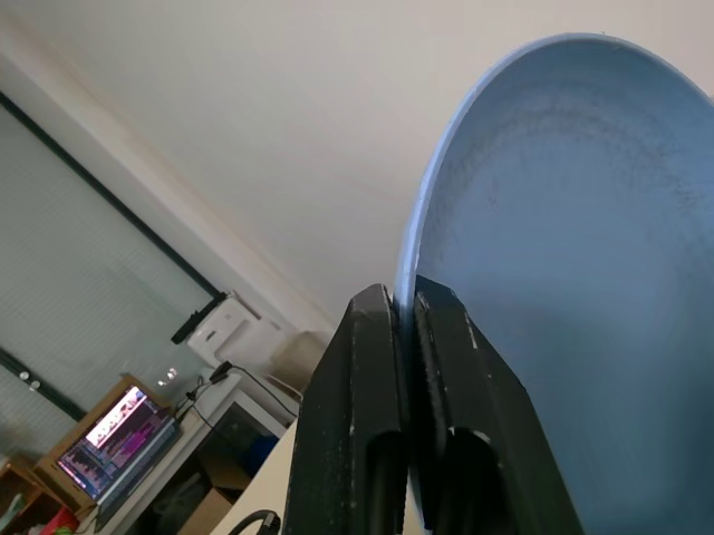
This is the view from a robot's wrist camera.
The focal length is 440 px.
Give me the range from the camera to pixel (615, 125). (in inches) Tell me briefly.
Around 6.2 in.
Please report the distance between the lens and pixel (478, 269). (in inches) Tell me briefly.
Looks like 4.9 in.
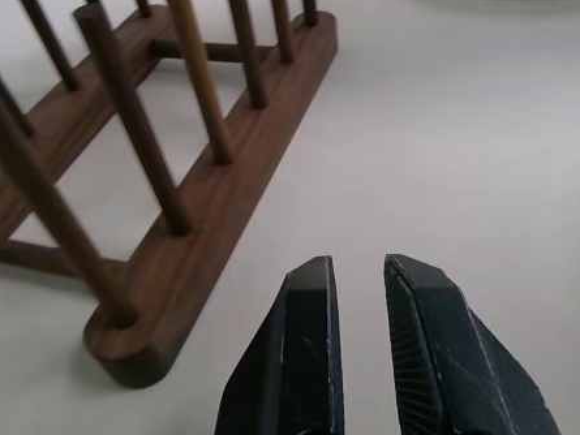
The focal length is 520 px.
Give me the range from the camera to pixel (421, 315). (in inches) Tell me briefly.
Around 2.9 in.
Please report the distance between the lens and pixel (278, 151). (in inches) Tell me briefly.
Looks like 8.7 in.
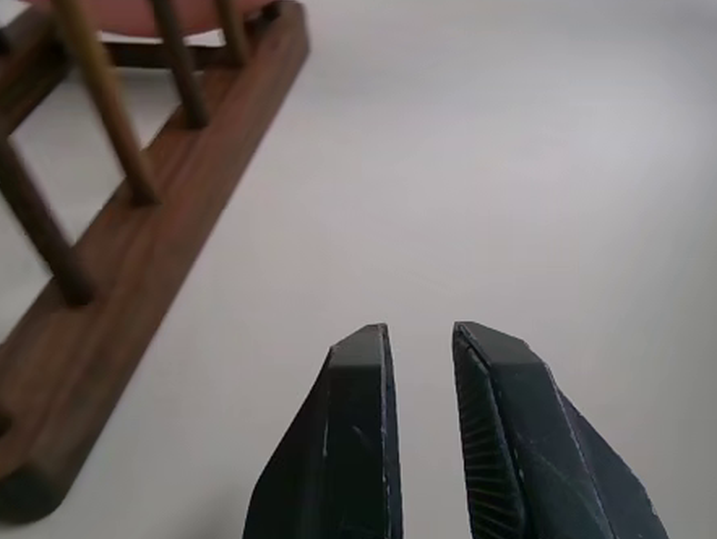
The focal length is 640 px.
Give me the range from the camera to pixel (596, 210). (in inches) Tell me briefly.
Around 7.5 in.
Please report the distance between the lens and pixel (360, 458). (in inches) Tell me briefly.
Looks like 2.6 in.
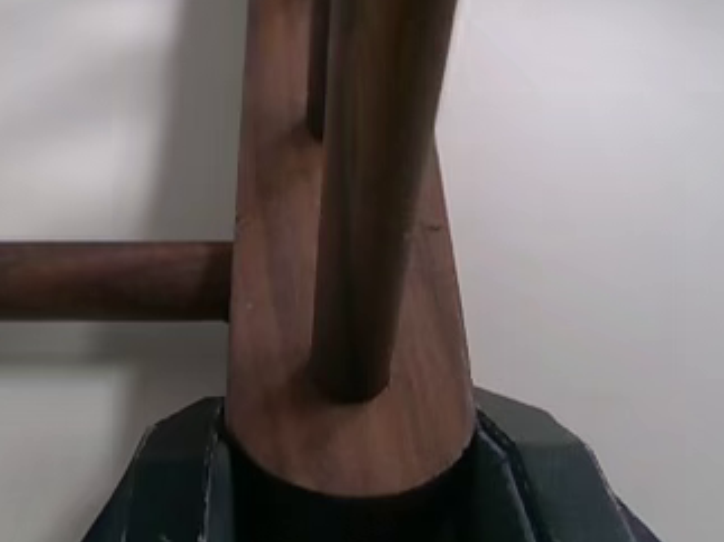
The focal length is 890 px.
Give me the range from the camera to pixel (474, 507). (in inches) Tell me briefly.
Around 3.3 in.
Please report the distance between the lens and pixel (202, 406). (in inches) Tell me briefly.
Looks like 3.5 in.
